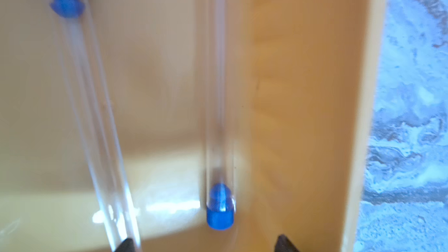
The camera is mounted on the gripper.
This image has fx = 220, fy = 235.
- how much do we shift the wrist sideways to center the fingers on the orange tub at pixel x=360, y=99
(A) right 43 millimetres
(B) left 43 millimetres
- (A) right 43 millimetres
